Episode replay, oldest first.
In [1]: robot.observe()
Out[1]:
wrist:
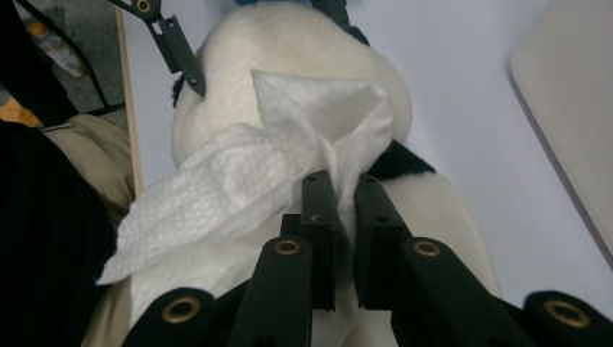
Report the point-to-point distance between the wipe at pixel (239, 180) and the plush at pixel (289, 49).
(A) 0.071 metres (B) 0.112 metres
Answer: (A)
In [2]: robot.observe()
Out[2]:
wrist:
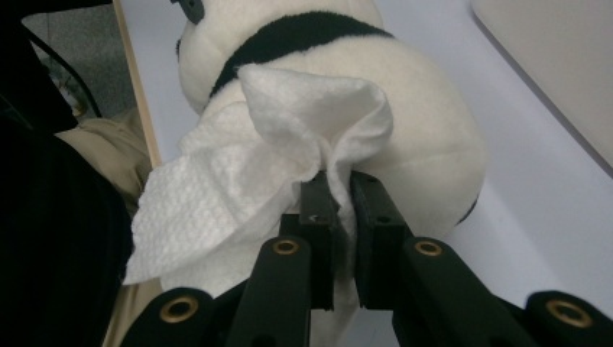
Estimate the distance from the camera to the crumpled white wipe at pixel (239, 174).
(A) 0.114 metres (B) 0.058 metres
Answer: (A)
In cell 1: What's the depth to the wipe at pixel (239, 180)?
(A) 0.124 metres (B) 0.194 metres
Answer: (A)
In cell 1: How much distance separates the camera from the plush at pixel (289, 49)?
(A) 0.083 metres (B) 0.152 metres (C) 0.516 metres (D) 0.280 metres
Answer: (B)
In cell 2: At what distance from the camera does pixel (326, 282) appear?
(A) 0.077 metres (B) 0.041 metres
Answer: (A)
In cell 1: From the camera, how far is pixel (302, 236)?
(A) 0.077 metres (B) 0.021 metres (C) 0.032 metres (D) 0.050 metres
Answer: (A)
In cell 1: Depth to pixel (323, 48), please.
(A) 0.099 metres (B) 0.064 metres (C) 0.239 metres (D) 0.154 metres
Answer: (D)
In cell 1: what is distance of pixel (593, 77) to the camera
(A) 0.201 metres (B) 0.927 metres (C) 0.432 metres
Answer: (A)
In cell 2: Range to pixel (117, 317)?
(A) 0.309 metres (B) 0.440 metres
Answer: (A)
